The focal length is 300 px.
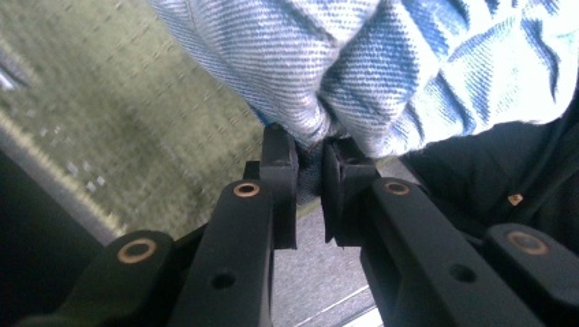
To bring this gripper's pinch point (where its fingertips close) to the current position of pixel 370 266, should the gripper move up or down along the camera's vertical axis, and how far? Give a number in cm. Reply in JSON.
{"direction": "down", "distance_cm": 3.3}

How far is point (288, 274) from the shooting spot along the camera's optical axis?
3.614 feet

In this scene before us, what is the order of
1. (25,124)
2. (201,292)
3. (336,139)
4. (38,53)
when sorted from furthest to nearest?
(38,53) > (25,124) > (336,139) > (201,292)

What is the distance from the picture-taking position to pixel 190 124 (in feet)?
0.86

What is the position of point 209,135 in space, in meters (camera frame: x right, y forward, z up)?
(-0.072, 0.265, 0.025)

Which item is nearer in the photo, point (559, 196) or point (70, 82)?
point (70, 82)

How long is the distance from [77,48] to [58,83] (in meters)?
0.06

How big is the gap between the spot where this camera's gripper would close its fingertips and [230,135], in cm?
17.0

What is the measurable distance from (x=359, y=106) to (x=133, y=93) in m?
0.24

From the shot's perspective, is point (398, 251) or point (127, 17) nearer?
point (398, 251)

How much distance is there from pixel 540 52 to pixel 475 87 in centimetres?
2.3

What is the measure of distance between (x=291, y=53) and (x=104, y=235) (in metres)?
0.16

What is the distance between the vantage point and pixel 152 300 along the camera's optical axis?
0.05m

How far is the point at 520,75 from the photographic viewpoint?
8.6 cm

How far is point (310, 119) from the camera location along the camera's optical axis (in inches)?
3.42

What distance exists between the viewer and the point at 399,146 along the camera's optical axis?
90mm

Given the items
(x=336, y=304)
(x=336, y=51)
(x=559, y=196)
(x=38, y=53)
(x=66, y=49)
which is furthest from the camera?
(x=336, y=304)

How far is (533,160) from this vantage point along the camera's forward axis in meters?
0.34

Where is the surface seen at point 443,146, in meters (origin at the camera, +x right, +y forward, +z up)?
(0.195, 0.376, 0.022)

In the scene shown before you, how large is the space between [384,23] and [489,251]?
0.183 ft

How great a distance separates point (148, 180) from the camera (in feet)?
0.72

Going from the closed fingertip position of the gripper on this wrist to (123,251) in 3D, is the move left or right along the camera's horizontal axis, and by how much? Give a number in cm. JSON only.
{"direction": "left", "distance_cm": 3.7}

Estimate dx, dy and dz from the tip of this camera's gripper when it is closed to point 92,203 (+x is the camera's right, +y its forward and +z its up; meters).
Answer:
(-0.115, 0.057, -0.027)

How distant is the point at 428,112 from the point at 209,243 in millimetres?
70

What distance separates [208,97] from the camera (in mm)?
257

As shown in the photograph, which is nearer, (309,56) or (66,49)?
(309,56)

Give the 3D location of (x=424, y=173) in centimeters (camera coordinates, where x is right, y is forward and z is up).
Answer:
(19.1, 42.0, -1.4)
